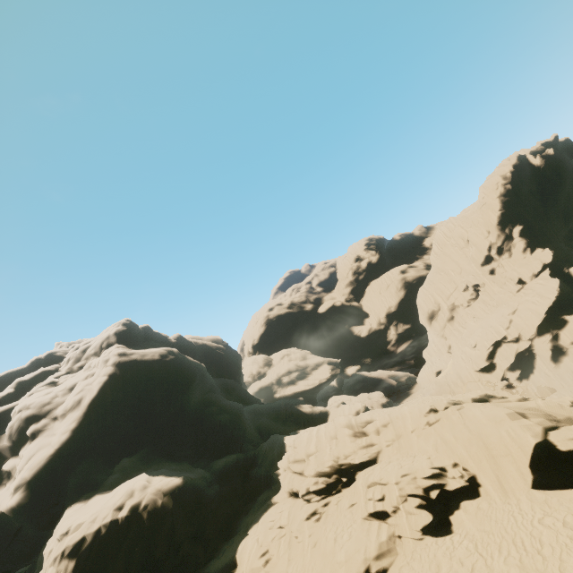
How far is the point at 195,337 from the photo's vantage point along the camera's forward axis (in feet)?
235

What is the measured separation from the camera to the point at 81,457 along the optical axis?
27609 millimetres

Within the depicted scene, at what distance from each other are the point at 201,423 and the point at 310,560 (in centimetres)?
2343

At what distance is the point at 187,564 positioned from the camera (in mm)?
19125

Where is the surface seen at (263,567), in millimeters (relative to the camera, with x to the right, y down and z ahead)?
(-1350, 16593, 16938)

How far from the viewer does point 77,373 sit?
4228 centimetres

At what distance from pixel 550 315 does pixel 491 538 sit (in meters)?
44.3

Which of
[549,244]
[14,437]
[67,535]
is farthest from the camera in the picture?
[549,244]

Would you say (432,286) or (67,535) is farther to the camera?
(432,286)

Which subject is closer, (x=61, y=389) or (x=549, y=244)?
(x=61, y=389)

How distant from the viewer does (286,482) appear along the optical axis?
21.9m

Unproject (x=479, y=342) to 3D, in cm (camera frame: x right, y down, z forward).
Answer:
(3571, 1036, 5303)

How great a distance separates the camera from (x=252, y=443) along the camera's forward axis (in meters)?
35.9

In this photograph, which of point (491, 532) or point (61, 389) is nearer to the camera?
point (491, 532)

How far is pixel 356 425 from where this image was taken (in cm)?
2378

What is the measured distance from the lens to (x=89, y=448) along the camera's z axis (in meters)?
28.8

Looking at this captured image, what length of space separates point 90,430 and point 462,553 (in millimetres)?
33662

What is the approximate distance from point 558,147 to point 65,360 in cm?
10199

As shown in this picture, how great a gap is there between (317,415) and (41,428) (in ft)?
117

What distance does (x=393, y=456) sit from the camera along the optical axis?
64.7 feet

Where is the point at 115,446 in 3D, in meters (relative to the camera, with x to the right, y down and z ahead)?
(-18.42, 17.17, 30.78)

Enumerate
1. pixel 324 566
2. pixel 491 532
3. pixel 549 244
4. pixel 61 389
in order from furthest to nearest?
1. pixel 549 244
2. pixel 61 389
3. pixel 324 566
4. pixel 491 532

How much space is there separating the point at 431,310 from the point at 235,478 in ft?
211
